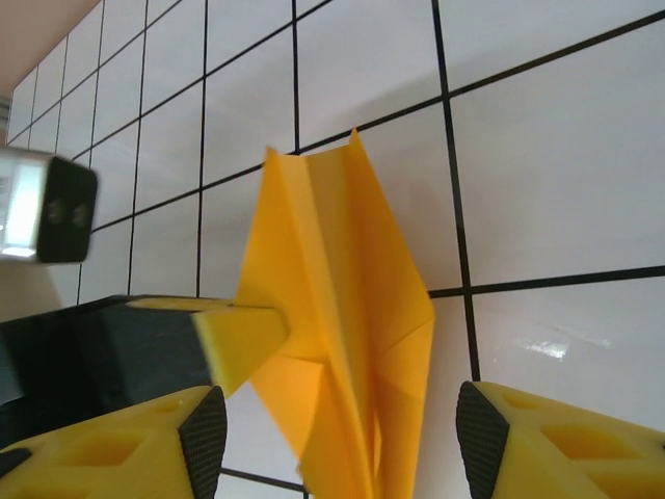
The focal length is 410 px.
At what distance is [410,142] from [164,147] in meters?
0.243

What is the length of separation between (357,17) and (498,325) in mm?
201

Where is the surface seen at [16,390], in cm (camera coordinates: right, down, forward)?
(-9.7, 4.2, 12.5)

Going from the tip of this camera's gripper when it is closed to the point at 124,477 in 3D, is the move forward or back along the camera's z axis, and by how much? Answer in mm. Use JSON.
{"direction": "back", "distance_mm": 36}

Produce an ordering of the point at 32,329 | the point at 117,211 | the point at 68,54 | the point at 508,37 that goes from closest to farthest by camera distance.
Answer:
the point at 32,329, the point at 508,37, the point at 117,211, the point at 68,54

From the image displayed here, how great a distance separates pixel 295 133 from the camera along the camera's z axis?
10.62 inches

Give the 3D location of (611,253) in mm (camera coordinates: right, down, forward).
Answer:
(109, 0, 159)

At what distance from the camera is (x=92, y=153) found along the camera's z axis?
0.451m

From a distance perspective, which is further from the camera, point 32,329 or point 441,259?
point 441,259

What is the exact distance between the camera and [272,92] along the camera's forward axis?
28.9cm

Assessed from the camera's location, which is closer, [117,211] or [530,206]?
[530,206]

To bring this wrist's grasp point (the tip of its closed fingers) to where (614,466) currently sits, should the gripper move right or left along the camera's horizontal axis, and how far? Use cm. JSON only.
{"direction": "right", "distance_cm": 3.8}

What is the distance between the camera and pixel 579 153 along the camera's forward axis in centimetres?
17.1

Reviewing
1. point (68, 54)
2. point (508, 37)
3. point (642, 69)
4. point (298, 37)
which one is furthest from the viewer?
point (68, 54)

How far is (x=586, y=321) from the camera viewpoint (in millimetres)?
161

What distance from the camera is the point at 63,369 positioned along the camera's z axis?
147mm

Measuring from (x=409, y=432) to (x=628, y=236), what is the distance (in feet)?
0.388

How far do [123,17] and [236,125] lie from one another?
278 millimetres

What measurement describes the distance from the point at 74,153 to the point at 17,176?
0.396 m

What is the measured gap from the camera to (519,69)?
190mm

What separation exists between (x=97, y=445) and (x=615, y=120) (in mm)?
202

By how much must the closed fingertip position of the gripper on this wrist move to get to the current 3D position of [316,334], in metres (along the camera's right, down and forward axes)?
(-0.009, 0.000, 0.081)

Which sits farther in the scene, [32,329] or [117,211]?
[117,211]

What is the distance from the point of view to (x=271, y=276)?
0.572ft

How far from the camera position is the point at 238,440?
0.855 feet

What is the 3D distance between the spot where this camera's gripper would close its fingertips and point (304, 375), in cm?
8.7

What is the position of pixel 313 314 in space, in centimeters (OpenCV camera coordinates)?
(-0.8, 2.5, 17.3)
